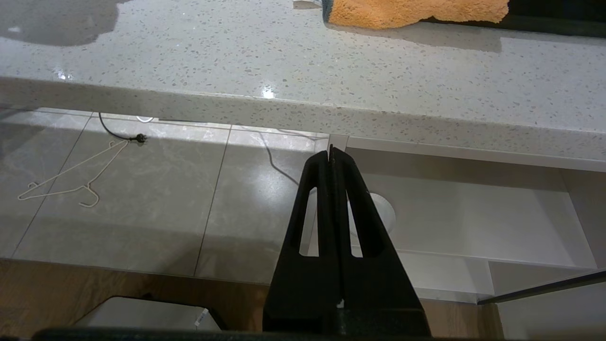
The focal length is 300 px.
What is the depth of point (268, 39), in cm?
29.4
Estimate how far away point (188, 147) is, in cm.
127.6
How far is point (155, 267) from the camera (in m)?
1.048
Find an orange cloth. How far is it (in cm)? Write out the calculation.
Pixel: (377, 14)
Edge pixels: (329, 14), (506, 14)
Size in the image = 506 − 329 = 177 px
Actual size ≈ 16.6 cm
Distance = focal length × actual size / size in the image = 300 × 16.6 / 177 = 28.1 cm
